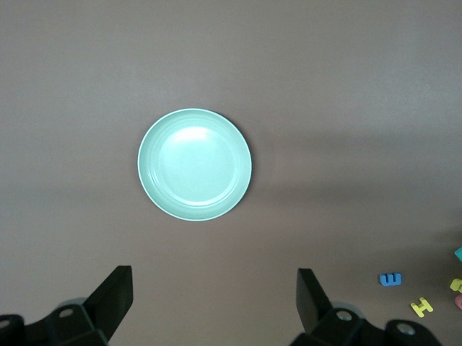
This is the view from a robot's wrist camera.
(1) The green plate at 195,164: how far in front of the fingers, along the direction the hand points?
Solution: 0.350 m.
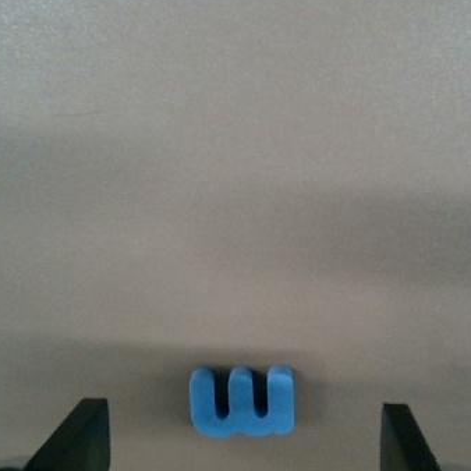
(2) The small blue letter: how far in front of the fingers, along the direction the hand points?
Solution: 0.026 m.
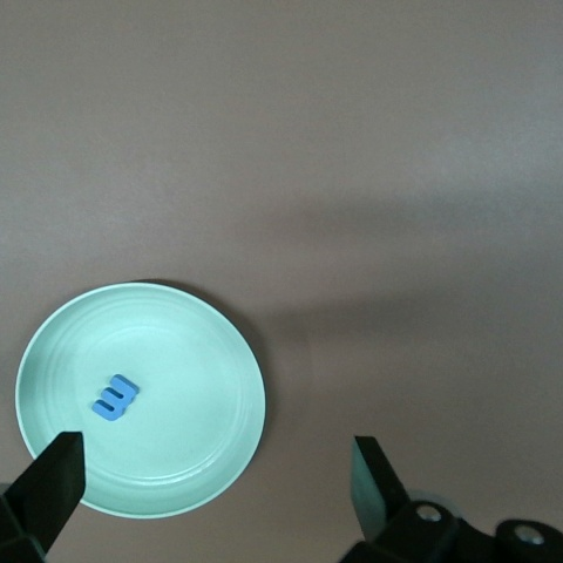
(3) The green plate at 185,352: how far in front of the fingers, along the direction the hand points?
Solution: 0.215 m.
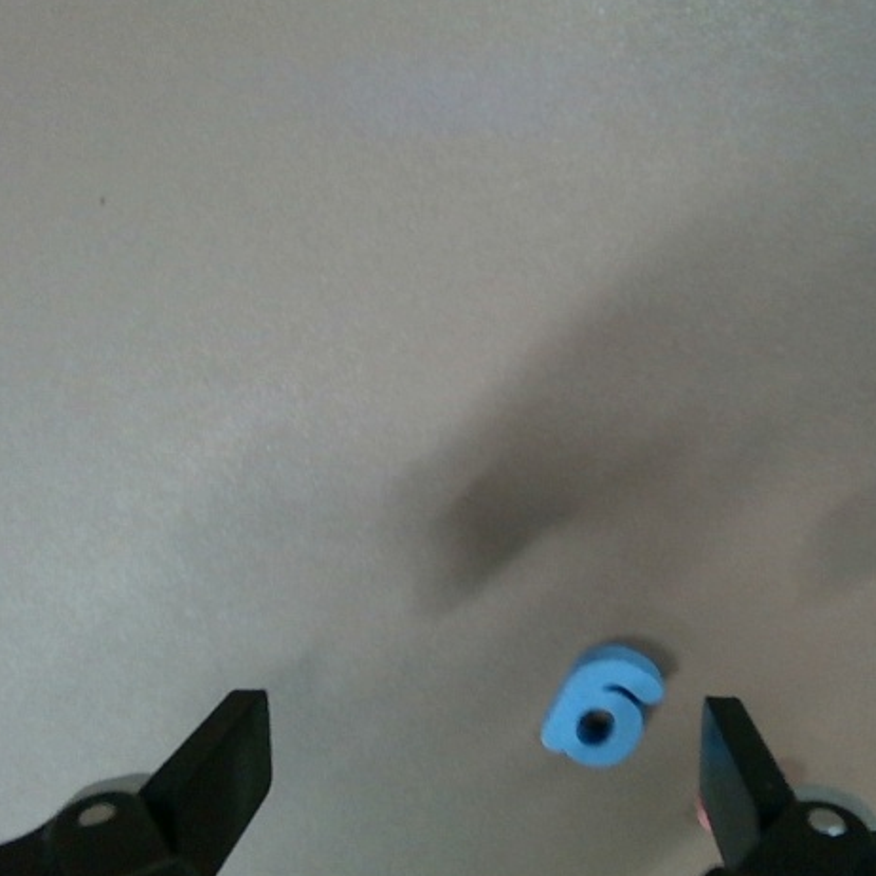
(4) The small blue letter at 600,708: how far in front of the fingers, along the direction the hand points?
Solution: 0.025 m.
